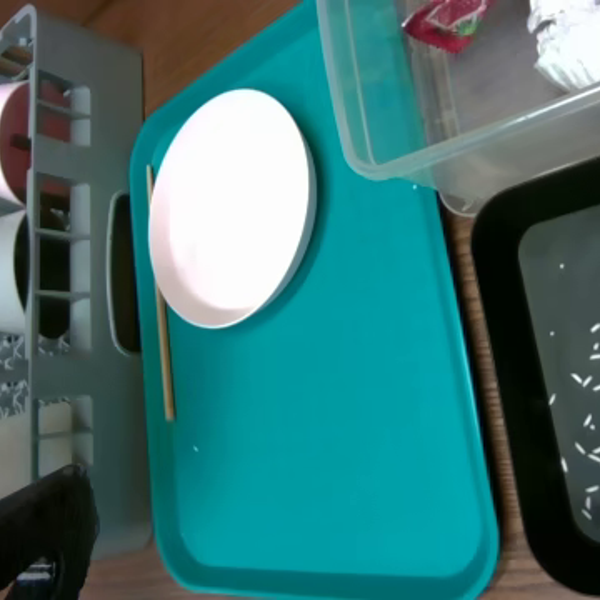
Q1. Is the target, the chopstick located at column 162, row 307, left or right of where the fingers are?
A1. Confirmed: left.

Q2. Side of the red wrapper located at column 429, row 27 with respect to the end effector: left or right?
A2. Hmm, right.

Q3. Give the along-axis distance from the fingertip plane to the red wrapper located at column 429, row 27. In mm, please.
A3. The red wrapper located at column 429, row 27 is 265 millimeters ahead.

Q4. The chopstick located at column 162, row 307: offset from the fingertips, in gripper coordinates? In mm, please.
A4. Move the gripper 172 millimeters left, 137 millimeters down and 362 millimeters forward.

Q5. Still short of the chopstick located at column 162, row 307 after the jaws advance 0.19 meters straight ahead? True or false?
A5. True

